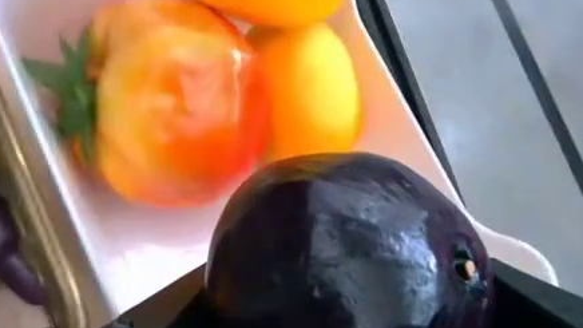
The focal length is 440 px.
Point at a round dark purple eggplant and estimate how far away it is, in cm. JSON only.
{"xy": [348, 299], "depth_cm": 7.1}
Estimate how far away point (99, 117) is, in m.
0.15
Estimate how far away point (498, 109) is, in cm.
140.2
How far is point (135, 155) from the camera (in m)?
0.15
